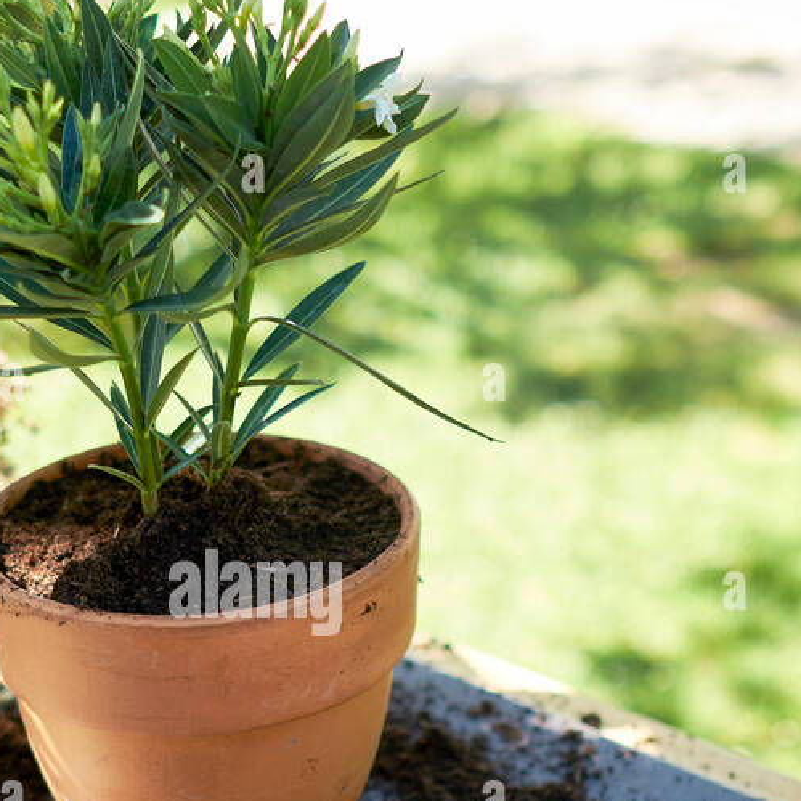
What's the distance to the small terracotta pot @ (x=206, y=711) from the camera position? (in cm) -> roughly 75.0 centimeters
